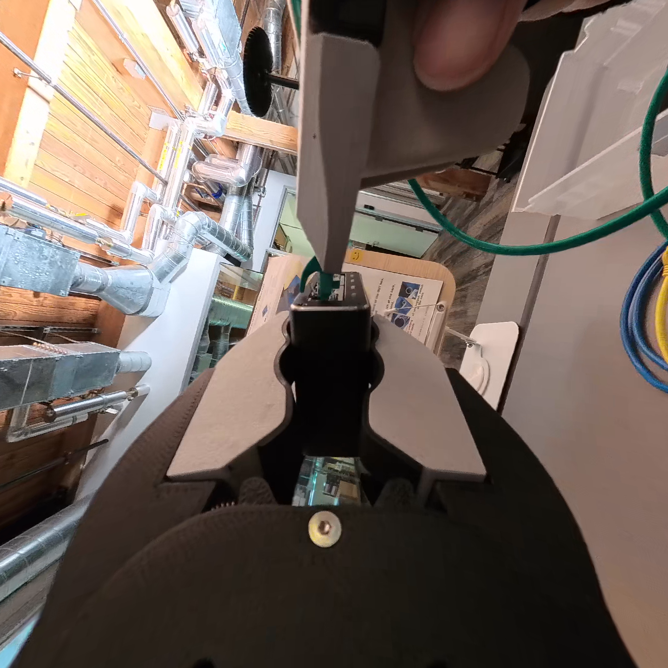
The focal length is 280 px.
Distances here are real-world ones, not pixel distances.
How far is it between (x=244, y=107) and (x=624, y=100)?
3756mm

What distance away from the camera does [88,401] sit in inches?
85.55

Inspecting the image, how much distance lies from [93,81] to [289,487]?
354.4cm

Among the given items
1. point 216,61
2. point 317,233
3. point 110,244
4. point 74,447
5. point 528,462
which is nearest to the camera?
point 528,462

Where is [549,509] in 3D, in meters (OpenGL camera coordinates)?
(0.043, -0.035, -0.056)

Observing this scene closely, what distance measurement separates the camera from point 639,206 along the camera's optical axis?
11.5cm

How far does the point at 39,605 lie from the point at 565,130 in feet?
13.66

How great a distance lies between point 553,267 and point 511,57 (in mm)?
459

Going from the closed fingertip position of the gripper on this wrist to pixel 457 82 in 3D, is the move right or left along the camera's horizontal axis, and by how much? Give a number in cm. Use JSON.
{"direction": "right", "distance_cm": 3.0}

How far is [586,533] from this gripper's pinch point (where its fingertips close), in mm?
339

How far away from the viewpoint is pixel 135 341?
2843 millimetres

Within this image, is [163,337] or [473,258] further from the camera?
[163,337]

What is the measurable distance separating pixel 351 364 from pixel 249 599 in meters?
0.07

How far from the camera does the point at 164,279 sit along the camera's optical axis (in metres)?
2.67

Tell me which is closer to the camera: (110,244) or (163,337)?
(110,244)

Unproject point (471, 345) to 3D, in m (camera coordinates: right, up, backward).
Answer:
(0.280, -0.023, -0.572)

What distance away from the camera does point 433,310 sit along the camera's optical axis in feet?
1.49

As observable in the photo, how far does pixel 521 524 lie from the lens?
54mm

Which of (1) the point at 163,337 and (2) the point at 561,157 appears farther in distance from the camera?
(1) the point at 163,337

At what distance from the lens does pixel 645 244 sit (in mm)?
294

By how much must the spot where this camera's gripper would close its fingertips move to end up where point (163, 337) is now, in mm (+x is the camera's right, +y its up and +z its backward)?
(-1724, -46, -2693)

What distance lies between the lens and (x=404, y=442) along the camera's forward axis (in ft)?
0.23

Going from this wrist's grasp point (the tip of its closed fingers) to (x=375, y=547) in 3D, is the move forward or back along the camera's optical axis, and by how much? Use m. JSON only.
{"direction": "back", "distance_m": 0.096}

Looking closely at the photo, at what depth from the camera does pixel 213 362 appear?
14.303 feet

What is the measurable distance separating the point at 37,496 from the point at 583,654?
4.29 m

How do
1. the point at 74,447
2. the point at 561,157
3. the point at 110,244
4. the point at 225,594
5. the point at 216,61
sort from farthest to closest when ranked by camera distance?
the point at 74,447 > the point at 216,61 > the point at 110,244 > the point at 561,157 > the point at 225,594

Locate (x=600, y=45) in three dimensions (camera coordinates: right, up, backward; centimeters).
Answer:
(32.6, 35.3, -34.3)
